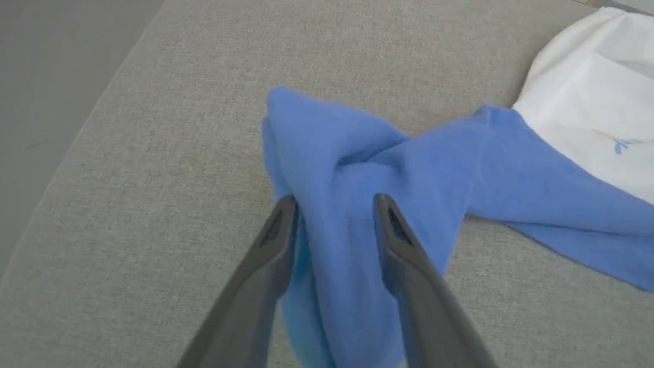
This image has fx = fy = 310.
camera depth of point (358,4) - 0.295 meters
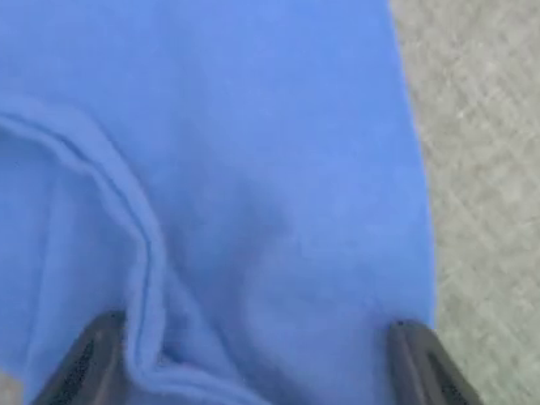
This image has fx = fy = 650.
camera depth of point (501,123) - 0.102 meters
